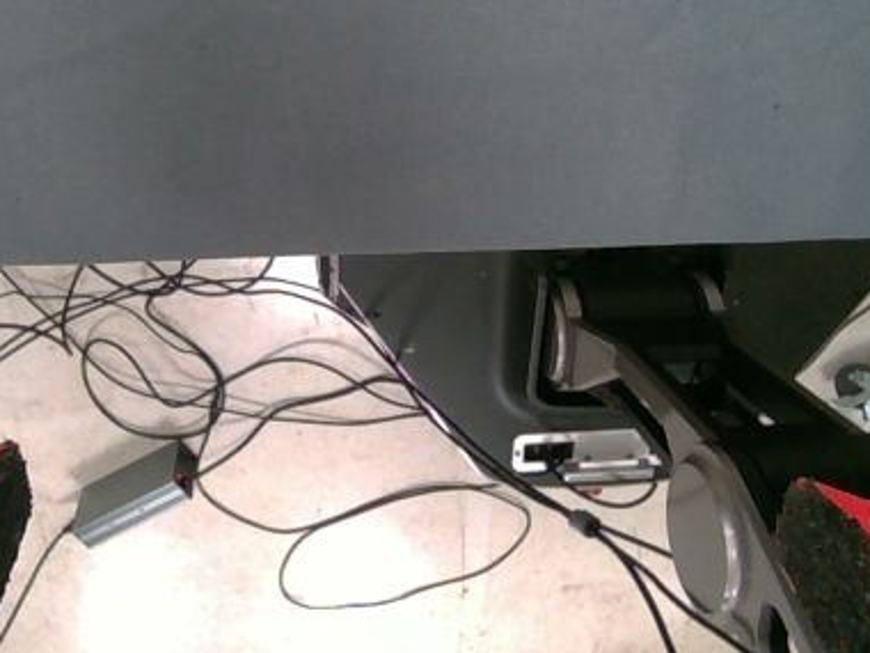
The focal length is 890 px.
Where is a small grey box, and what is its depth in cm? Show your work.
Position in the image: (149, 486)
Opposite edges: (74, 522), (195, 461)
Span in the image = sqrt((195 - 74)^2 + (522 - 461)^2) = 136 px
Physical span ≈ 21.3 cm
Depth = focal length * physical span / span in the image = 890 * 21.3 / 136 = 139.4 cm
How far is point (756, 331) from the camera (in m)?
0.947
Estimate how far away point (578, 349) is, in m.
0.907
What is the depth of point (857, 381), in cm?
132.4
